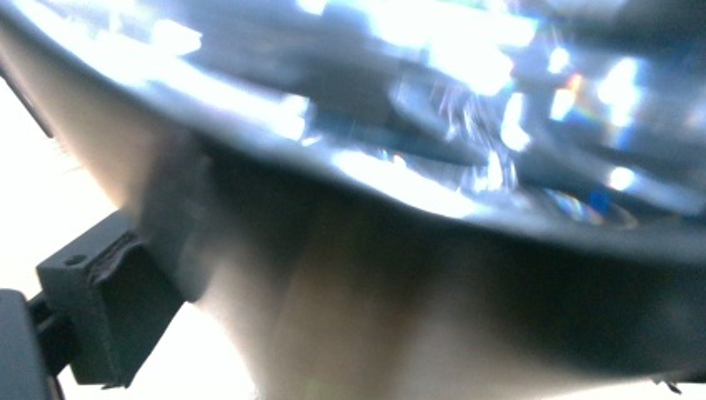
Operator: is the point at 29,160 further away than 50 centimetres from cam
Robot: no
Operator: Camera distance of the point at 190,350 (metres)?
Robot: ~0.153 metres
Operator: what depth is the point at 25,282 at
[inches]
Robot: ~6.4 inches
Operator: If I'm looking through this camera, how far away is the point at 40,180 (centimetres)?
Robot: ~19.3 centimetres
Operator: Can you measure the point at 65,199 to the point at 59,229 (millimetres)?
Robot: ~18 millimetres
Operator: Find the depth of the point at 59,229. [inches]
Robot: ~7.0 inches
